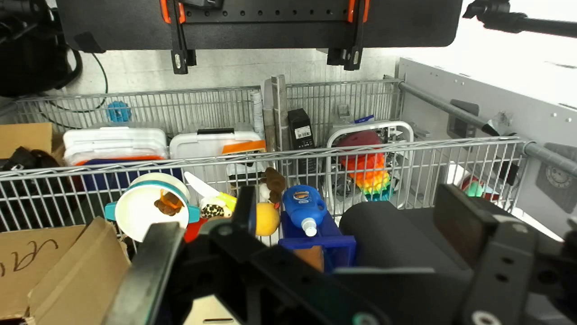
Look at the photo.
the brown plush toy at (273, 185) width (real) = 4.8 cm.
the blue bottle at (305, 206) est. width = 7.0 cm.
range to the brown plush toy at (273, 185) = 62.2 cm.
